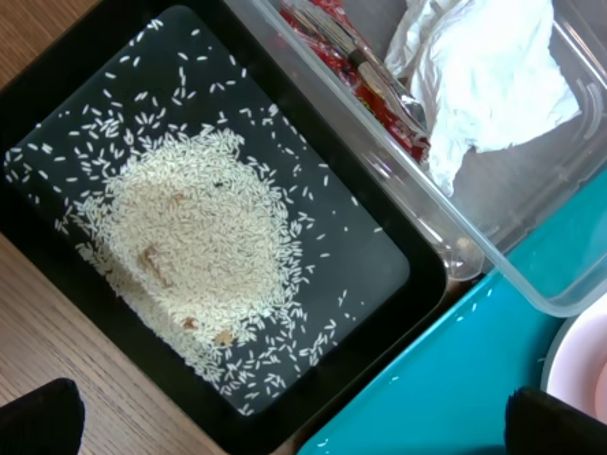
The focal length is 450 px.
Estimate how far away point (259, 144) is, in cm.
30.6
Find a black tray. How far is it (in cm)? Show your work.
Position in the image: (56, 75)
Edge pixels: (49, 49), (350, 383)
Apparent size = √((350 - 49)² + (383 - 49)²) = 450 px
Physical size ≈ 28.7 cm
Depth = focal length × physical size / apparent size = 450 × 28.7 / 450 = 28.7 cm
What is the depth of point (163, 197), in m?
0.303
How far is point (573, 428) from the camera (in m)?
0.074
